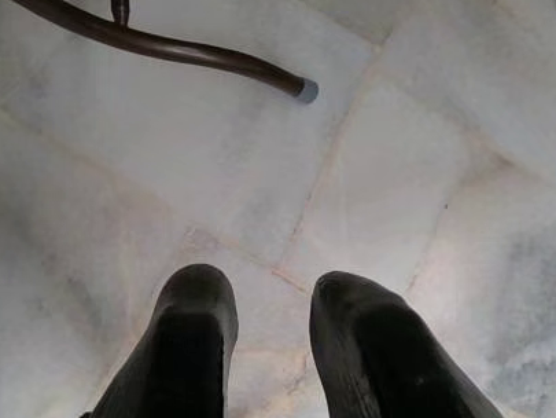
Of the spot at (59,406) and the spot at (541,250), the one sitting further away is the spot at (541,250).
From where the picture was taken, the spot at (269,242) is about 65.9cm away.
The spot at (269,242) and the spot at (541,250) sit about 32.6cm from each other.
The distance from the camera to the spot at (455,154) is 70.1cm.
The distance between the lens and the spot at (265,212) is 66.2cm.
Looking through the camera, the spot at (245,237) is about 65.6cm away.
